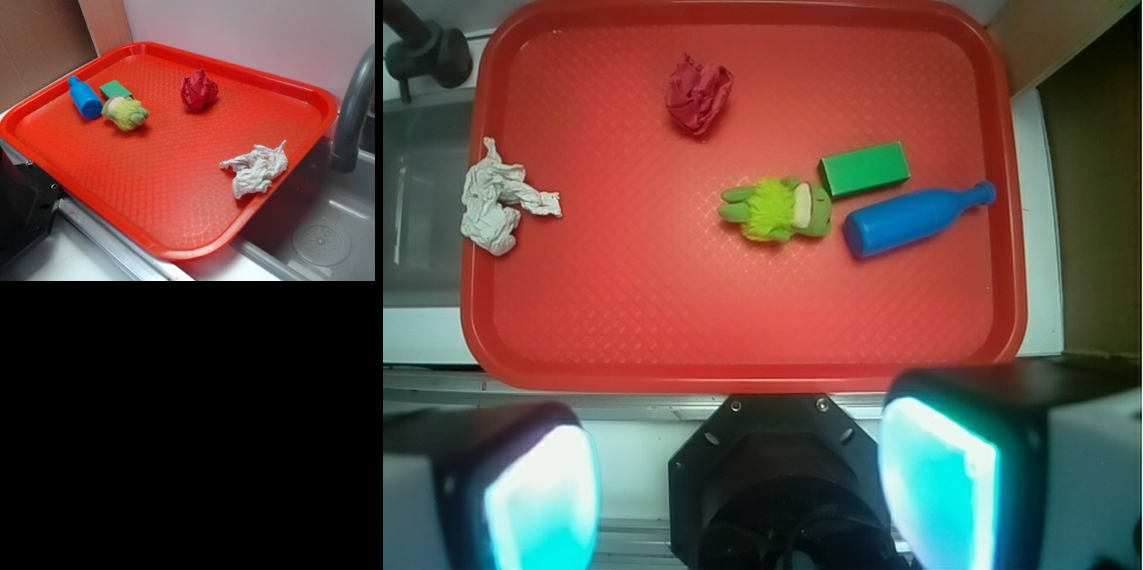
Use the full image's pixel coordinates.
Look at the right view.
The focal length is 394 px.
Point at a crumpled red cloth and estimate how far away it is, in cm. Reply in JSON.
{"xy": [700, 97], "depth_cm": 25.0}
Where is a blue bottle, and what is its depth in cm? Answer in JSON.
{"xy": [912, 219], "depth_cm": 26.2}
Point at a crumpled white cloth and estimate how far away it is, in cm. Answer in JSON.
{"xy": [500, 202], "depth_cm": 26.4}
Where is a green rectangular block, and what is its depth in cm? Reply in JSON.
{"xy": [864, 170], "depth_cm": 27.3}
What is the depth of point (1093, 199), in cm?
25.7
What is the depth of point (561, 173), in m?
0.276
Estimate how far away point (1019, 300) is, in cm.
27.4
